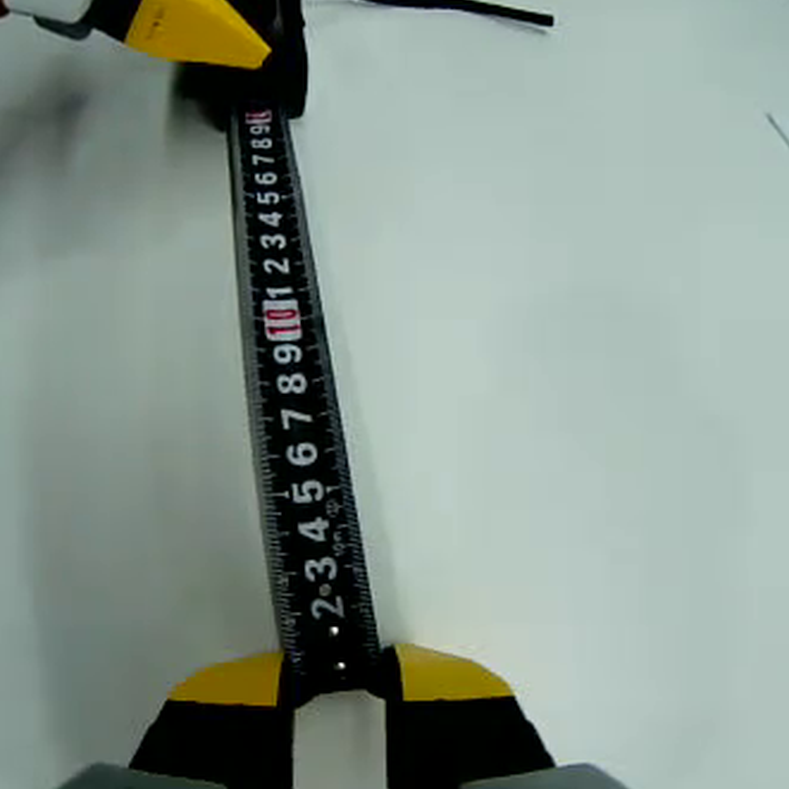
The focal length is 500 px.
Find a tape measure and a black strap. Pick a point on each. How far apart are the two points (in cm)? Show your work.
Tape measure: pixel (315, 551), depth ~ 11.3 cm
Black strap: pixel (420, 1), depth ~ 20.9 cm
Offset across the image ~ 26.7 cm
Depth offset = 20.9 - 11.3 = 9.6 cm
Straight-line distance = sqrt(offset across the image**2 + depth offset**2) = sqrt(26.7**2 + 9.6**2) = 28.4 cm
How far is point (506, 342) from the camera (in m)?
0.150
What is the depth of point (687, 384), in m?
0.143
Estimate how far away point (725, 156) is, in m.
0.178
